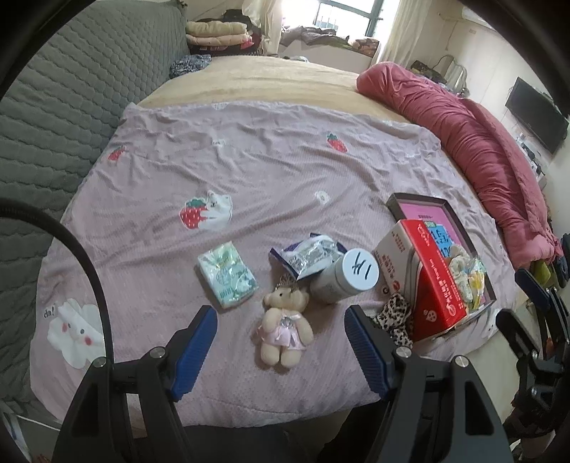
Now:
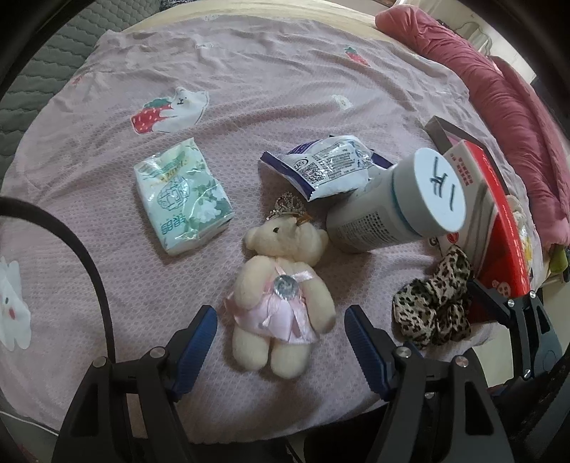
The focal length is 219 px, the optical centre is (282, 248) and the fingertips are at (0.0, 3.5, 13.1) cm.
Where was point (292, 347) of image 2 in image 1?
[291, 351]
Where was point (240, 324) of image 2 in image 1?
[264, 340]
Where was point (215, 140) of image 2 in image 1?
[242, 239]
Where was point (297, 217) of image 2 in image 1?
[291, 287]
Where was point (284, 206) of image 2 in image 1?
[284, 281]
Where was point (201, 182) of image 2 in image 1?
[239, 270]
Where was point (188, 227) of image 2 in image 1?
[234, 294]
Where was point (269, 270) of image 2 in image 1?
[278, 314]
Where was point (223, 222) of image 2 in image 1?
[253, 291]
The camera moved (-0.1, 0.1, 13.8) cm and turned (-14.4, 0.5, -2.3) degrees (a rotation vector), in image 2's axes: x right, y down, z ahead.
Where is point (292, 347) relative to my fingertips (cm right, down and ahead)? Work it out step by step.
In image 1: (291, 351)
Lens distortion: too large to triangulate
Estimated depth: about 11.7 cm
Right of the camera: about 0.6 cm
Down from the camera: about 5.7 cm
Offset = (right, down, depth) - fingertips = (0.6, 5.7, 11.7) - (0.0, 3.5, 13.1) = (0.6, 2.2, -1.4) cm
Would closing now pinch that exact spot? maybe
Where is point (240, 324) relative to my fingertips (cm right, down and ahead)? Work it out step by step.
In image 1: (264, 340)
Lens distortion: too large to triangulate
Estimated depth: about 11.8 cm
Right of the camera: about -2.4 cm
Down from the camera: about 4.3 cm
Offset = (right, down, depth) - fingertips = (-2.4, 4.3, 11.8) - (0.0, 3.5, 13.1) = (-2.4, 0.8, -1.3) cm
Would closing now pinch that exact spot? maybe
